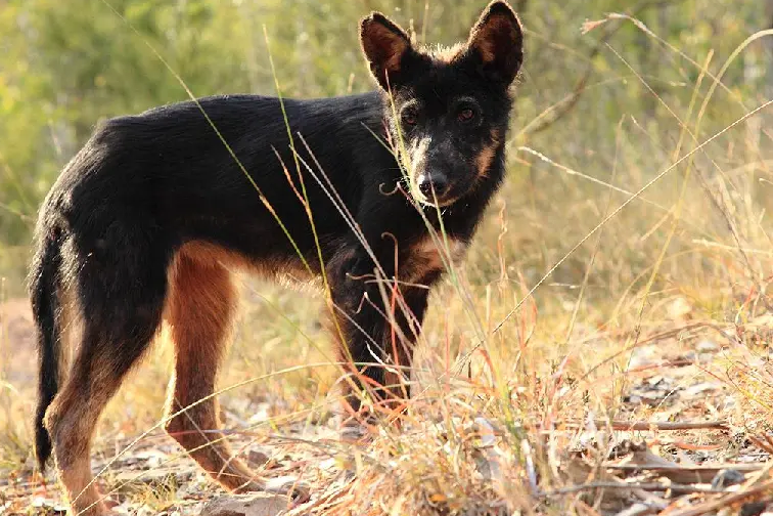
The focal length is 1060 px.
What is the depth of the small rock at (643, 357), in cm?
544.3
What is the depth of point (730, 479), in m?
2.885
